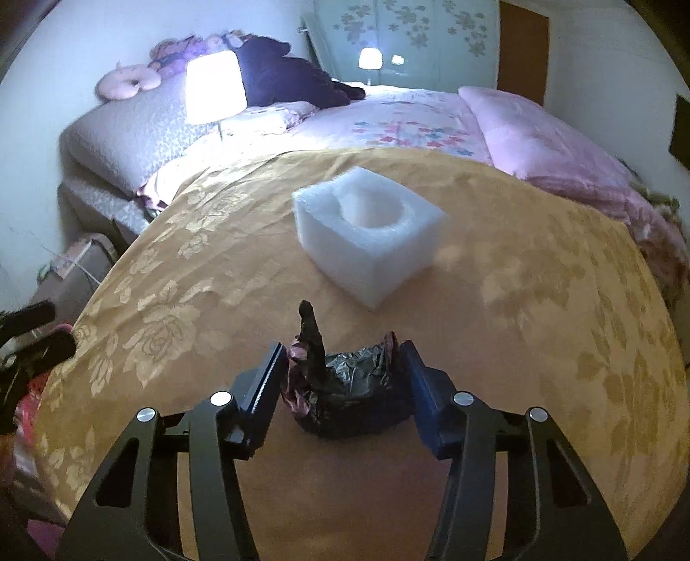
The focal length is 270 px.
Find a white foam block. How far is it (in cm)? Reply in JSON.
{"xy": [366, 242], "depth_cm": 12.8}
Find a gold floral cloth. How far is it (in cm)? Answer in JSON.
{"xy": [539, 301], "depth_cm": 14.6}
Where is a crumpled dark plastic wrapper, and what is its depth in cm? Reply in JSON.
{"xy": [350, 397], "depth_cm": 9.8}
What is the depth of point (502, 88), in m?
2.167
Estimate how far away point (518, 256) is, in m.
0.173
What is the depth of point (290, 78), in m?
1.033
